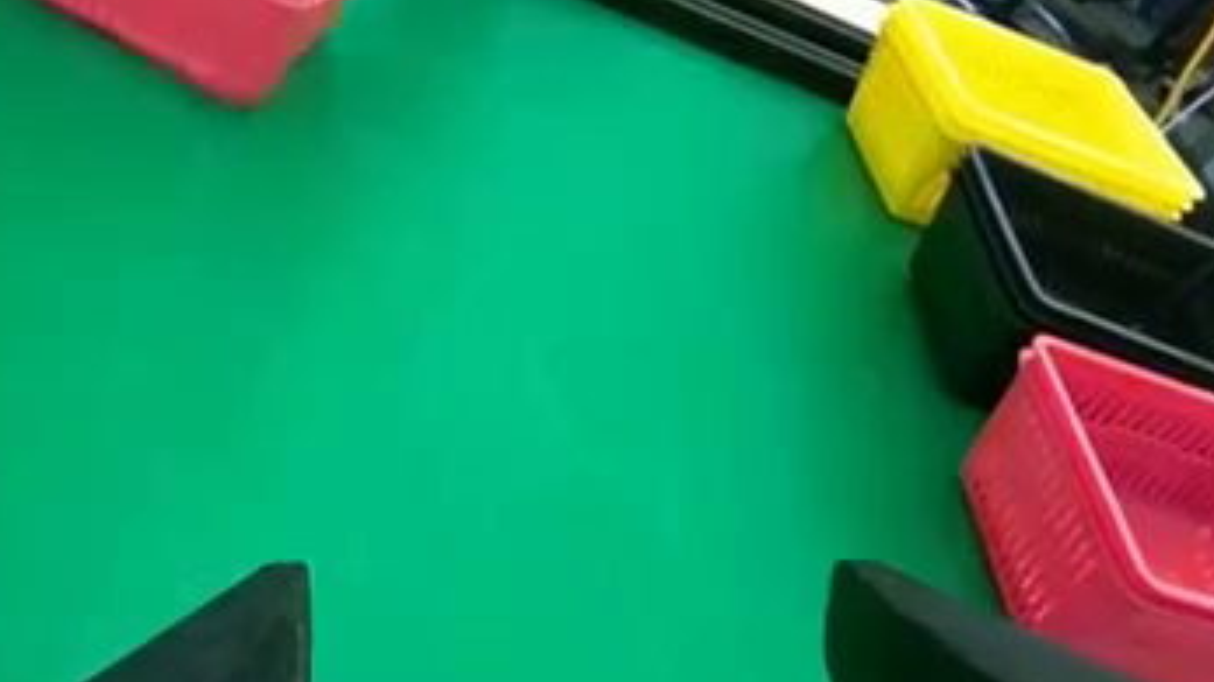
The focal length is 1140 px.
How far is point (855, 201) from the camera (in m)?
0.561
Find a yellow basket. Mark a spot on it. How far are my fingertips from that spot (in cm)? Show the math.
Where the fingertips would meet: pixel (571, 605), depth ≈ 10.9 cm
Yellow basket: pixel (970, 103), depth ≈ 51.5 cm
Ahead = object depth - fingertip depth = 51.5 - 10.9 = 40.6 cm
Right of the fingertips ≈ 22.2 cm
Down from the fingertips ≈ -16.0 cm
Total distance = sqrt(ahead^2 + right^2 + down^2) = sqrt(40.6^2 + 22.2^2 + (-16.0)^2) = 49.0 cm
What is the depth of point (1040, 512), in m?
0.385
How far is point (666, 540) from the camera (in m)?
0.357
